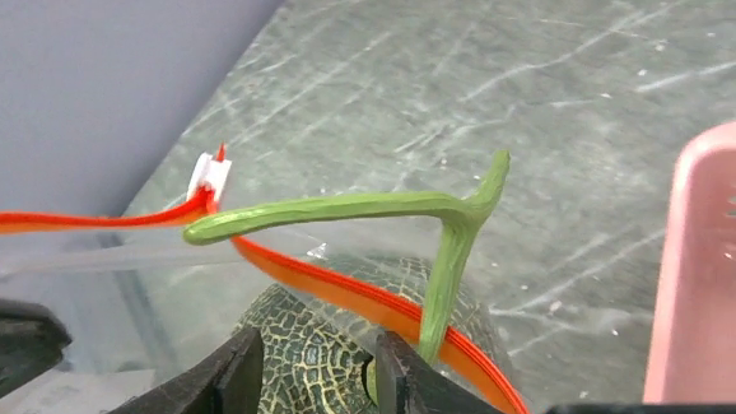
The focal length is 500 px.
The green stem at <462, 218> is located 5.2 centimetres from the end effector's fingertips.
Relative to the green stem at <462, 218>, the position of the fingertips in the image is lower.
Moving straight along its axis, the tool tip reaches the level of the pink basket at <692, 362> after 3.8 centimetres.
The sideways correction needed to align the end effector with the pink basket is 17.2 centimetres right.
